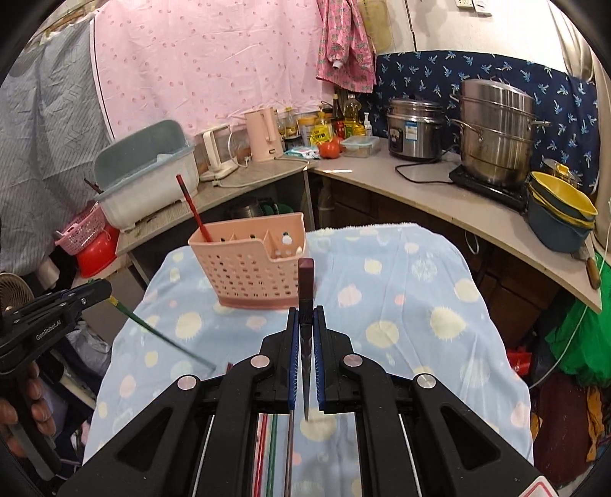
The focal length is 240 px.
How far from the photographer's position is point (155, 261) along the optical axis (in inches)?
29.78

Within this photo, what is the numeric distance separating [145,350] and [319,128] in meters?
1.11

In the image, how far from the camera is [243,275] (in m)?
0.37

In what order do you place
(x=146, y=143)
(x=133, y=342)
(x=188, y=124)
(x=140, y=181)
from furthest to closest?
(x=188, y=124), (x=146, y=143), (x=140, y=181), (x=133, y=342)

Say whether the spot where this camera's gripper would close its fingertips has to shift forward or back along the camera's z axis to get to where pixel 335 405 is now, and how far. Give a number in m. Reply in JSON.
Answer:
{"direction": "back", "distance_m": 0.067}

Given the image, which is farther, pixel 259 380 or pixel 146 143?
pixel 146 143

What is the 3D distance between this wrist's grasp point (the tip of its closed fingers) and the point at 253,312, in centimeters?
30.3

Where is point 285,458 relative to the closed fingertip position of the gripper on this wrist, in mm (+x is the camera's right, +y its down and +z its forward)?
(-27, 209, 81)

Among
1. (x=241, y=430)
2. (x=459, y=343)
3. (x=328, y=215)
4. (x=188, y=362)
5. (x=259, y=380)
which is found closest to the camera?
(x=241, y=430)

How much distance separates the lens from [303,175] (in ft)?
3.07

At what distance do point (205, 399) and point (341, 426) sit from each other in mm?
253

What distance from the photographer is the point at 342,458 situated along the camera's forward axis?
20.1 centimetres

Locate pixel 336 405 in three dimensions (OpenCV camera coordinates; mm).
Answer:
(9, 45, 62)

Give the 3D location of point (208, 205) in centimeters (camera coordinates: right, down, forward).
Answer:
(-32.0, -16.8, 71.1)

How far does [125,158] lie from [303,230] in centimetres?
86.7

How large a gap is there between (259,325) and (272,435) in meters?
0.18

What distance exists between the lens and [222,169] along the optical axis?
2.963ft

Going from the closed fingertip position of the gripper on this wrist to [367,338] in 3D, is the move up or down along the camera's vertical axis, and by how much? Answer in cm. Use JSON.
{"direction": "down", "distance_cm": 8.4}

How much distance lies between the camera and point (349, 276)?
0.44 m

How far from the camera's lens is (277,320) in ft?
1.26

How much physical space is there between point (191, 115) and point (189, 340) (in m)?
0.93

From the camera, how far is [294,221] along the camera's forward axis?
368mm

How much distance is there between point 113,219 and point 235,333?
0.66m

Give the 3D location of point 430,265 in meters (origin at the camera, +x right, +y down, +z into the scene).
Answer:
(0.235, 0.015, 0.410)

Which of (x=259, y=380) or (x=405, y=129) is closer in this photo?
(x=259, y=380)

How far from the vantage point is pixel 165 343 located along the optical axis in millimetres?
367

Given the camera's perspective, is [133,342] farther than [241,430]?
Yes
